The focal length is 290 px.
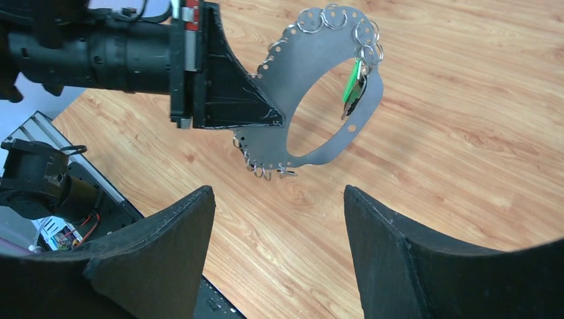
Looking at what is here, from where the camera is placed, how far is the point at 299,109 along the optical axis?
46.6 centimetres

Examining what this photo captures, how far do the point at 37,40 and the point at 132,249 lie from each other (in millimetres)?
200

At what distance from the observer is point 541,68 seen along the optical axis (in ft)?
1.322

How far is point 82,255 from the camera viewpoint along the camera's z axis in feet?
0.199

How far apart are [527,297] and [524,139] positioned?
430 mm

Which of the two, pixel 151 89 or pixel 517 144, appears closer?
pixel 151 89

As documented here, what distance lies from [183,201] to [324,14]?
0.648ft

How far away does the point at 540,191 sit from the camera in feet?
1.101

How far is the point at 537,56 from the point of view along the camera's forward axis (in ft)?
1.353

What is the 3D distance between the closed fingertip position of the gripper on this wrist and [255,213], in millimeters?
264

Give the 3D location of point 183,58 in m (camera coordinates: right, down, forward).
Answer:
(-0.069, -0.072, 0.206)

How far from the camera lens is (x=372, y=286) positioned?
10.3 centimetres

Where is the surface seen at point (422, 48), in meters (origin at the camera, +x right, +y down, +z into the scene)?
(0.235, -0.180, 0.464)

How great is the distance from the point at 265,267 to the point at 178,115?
0.236 metres

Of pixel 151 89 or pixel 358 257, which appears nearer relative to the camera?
pixel 358 257

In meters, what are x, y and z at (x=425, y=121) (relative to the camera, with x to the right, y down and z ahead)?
(0.211, -0.052, 0.407)

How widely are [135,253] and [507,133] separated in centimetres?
45.7

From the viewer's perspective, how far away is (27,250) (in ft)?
1.501

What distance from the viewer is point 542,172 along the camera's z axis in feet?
1.129

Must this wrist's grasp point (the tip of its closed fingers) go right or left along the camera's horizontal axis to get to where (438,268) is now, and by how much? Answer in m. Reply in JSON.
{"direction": "right", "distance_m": 0.039}

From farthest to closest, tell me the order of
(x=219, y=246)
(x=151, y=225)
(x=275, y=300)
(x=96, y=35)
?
(x=219, y=246)
(x=275, y=300)
(x=96, y=35)
(x=151, y=225)

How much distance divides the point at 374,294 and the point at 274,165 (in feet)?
0.670

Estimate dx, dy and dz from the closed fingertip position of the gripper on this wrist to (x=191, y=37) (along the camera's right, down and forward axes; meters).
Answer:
(-0.057, -0.104, 0.054)

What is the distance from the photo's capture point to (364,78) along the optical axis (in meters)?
0.258

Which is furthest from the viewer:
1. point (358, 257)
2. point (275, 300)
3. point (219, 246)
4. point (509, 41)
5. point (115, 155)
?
point (115, 155)

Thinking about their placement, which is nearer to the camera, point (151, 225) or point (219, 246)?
point (151, 225)

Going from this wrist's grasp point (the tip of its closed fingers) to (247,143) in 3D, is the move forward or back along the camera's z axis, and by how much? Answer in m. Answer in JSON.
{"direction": "forward", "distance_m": 0.133}
